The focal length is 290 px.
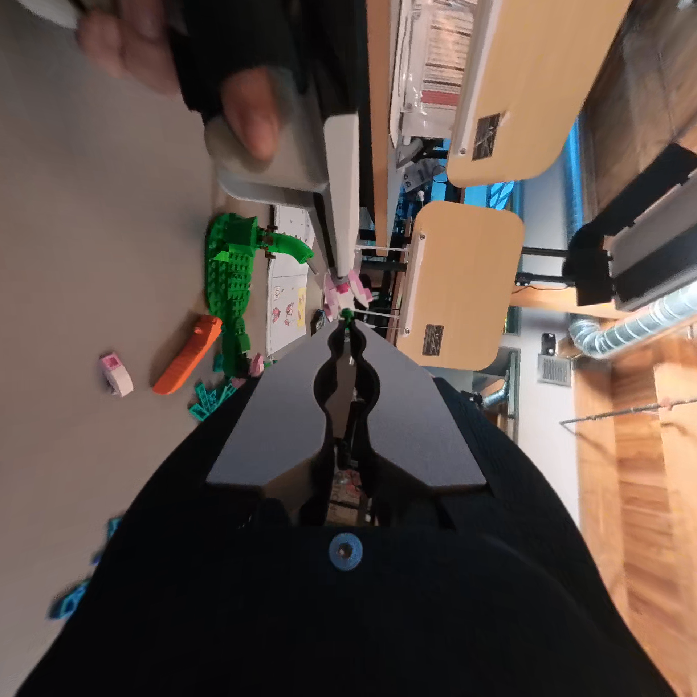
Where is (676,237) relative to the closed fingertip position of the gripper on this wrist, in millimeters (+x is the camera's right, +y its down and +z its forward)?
(641, -204, 419)

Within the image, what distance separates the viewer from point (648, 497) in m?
2.894

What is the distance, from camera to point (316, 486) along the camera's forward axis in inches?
2.89

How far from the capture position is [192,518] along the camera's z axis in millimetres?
59

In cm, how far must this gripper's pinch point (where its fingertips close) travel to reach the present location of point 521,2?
58.6

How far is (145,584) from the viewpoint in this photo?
4.9cm

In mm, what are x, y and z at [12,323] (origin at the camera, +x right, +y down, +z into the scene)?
(-143, -11, 124)

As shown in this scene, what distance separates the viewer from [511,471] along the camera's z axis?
0.219 feet

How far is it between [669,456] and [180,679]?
351.4cm

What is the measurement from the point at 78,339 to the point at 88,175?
8.1cm

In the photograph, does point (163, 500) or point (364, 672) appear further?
point (163, 500)

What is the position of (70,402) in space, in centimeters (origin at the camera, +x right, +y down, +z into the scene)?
(-14.4, 2.8, 15.1)

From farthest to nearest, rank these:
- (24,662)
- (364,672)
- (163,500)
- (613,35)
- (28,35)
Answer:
(613,35)
(24,662)
(28,35)
(163,500)
(364,672)

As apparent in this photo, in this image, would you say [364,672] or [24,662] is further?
[24,662]

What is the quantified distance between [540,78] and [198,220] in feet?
2.009

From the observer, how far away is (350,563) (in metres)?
0.052

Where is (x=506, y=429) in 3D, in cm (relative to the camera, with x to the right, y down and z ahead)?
(208.9, 106.5, 385.5)

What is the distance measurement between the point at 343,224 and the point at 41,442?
17.9cm

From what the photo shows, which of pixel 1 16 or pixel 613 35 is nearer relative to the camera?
pixel 1 16

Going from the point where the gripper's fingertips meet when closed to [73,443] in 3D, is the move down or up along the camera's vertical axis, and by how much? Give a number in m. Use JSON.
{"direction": "down", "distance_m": 0.064}

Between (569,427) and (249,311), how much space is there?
14.526ft

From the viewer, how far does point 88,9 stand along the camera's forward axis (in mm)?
101

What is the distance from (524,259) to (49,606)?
16.138ft

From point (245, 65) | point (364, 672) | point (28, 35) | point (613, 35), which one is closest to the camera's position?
point (364, 672)

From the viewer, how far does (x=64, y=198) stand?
13.5 cm

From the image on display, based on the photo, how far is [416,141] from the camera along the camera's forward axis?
69.5cm

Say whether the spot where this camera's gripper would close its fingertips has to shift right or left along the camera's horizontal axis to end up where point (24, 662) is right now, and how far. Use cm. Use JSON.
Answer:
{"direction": "left", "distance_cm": 16.5}
